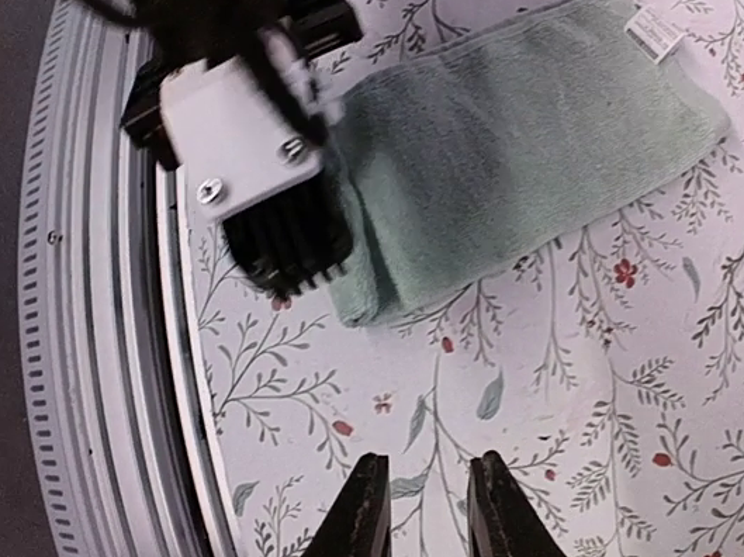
Query: The pale sage green terry towel at pixel (509, 137) is the goal: which vertical direction on screen gets the white tag there?
Result: Down
Query: left or right: which way does the white tag go to reach the pale sage green terry towel at pixel (509, 137)?
Result: Left
